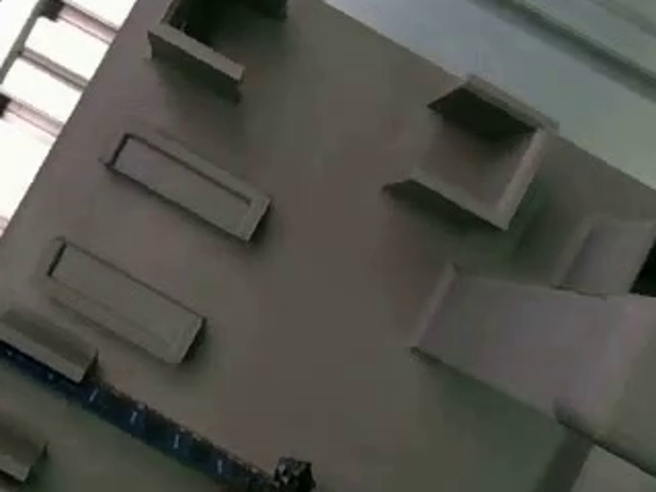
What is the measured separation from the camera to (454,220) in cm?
28.5

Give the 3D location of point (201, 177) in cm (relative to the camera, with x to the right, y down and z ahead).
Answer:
(-4.3, -2.3, 27.0)

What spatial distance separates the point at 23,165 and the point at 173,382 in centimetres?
9.3

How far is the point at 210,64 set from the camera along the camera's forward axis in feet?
0.79

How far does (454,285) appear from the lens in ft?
0.94

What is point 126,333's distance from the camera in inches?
10.48

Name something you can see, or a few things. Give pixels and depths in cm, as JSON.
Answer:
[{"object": "dark blue-black memory stick", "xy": [121, 406], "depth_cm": 26.5}]

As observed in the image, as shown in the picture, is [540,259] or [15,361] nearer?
[15,361]

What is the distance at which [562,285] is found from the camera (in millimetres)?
298

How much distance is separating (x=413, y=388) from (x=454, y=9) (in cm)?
13.6

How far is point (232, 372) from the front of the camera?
0.28m

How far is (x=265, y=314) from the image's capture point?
0.28m

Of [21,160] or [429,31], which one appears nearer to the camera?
[21,160]

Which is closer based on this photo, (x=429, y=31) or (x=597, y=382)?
(x=597, y=382)

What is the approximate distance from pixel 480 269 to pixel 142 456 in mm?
135

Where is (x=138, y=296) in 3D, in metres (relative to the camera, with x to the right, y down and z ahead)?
(-0.064, 0.017, 0.269)

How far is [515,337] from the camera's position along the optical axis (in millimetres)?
210

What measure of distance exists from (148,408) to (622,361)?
169mm
